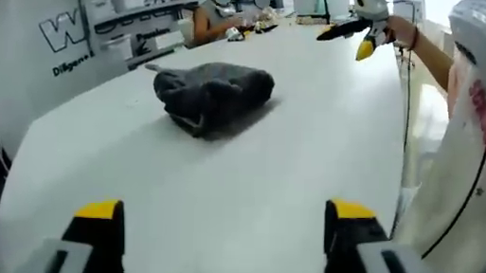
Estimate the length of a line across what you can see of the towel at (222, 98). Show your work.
True span: about 19.8 cm
Edges: (160, 100), (269, 97)
Span in the image = sqrt((269 - 160)^2 + (100 - 97)^2) = 109 px
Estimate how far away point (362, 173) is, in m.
0.192
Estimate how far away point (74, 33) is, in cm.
190.3
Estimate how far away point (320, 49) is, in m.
0.752
